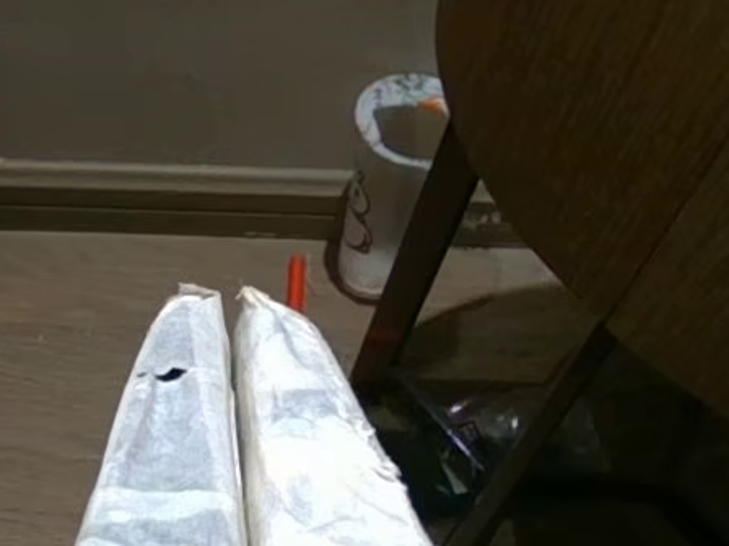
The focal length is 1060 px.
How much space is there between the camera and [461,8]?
447 millimetres

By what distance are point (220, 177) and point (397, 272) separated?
251 mm

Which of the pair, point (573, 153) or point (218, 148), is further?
point (218, 148)

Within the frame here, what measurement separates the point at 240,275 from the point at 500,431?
266 mm

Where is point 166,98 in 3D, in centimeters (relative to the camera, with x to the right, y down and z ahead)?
(-16.2, -14.4, 87.1)

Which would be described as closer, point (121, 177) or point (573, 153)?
point (573, 153)

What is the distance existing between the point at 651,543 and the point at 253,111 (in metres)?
0.47

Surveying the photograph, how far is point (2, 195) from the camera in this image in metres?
0.92

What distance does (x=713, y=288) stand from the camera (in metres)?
0.37

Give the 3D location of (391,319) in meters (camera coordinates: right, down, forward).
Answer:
(0.018, 0.036, 0.806)

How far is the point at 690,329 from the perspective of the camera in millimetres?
386

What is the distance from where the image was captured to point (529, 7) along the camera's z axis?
392mm

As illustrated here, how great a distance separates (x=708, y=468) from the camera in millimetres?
940

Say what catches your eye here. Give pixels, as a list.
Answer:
- paper cup (394, 177)

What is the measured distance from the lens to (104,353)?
34.81 inches

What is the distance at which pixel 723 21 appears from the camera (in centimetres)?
31.9

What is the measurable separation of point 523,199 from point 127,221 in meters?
0.62
